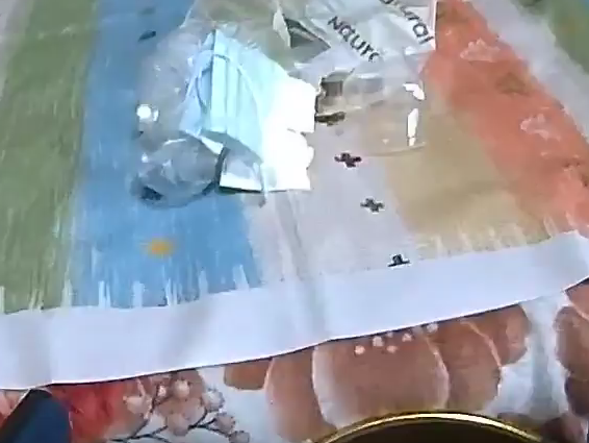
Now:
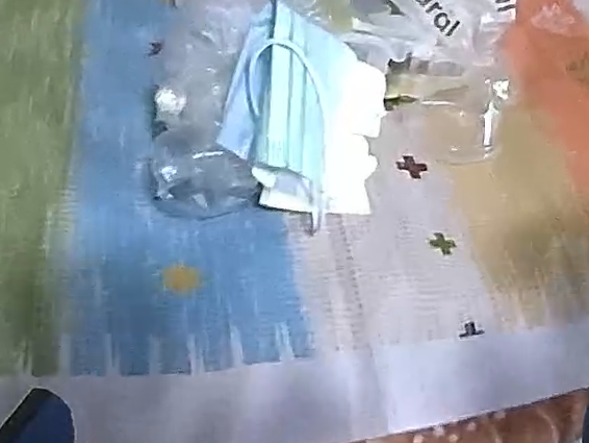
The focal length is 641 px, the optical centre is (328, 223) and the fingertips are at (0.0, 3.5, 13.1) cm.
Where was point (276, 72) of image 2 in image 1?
[216, 73]
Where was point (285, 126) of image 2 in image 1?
[224, 106]
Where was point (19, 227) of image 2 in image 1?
[35, 222]
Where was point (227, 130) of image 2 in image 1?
[185, 121]
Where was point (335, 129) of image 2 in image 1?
[270, 119]
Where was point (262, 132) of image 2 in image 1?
[208, 113]
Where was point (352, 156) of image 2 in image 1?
[289, 145]
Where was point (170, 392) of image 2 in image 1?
[150, 319]
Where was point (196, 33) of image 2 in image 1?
[162, 65]
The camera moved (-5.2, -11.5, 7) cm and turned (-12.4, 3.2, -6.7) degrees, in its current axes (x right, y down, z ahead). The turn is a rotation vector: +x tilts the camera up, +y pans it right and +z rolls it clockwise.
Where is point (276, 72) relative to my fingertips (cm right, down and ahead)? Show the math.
Match in image 1: (216, 73)
Lens distortion: small
With the camera's turn undone = (216, 73) rotated by (12.4, -3.2, 6.7) degrees = (197, -102)
Parallax in y = -102 − 72 = -174 px
Pixels from centre = -102 − 223 = -325 px
Depth = (focal length × move down − pixels from centre × move ahead) ÷ parallax = (641 × (-11.5) − (-325) × 7) ÷ (-174) = (-7371.5 − (-2275)) ÷ (-174) = -5096.5 ÷ (-174) = 29.3 cm
Right of the camera ≈ -2.5 cm
Down from the camera ≈ -7.0 cm
Offset = (right, down, depth) − fingertips = (-2.5, -7.0, 29.3) − (0.0, 3.5, 13.1) = (-2.5, -10.5, 16.2) cm
Between the fingers? no
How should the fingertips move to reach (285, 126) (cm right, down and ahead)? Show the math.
Match in image 1: (224, 106)
Lens distortion: small
With the camera's turn undone = (224, 106) rotated by (12.4, -3.2, 6.7) degrees = (202, -62)
Parallax in y = -62 − 126 = -188 px
Pixels from centre = -62 − 223 = -285 px
Depth = (focal length × move down − pixels from centre × move ahead) ÷ parallax = (641 × (-11.5) − (-285) × 7) ÷ (-188) = (-7371.5 − (-1995)) ÷ (-188) = -5376.5 ÷ (-188) = 28.6 cm
Right of the camera = (x − centre x) × depth ÷ focal length = (285 − 328) × 28.6 ÷ 641 = -1.9 cm
Down from the camera = (y − centre y) × depth ÷ focal length = (126 − 223) × 28.6 ÷ 641 = -4.3 cm
Offset = (right, down, depth) − fingertips = (-1.9, -4.3, 28.6) − (0.0, 3.5, 13.1) = (-1.9, -7.8, 15.5) cm
Between the fingers? no
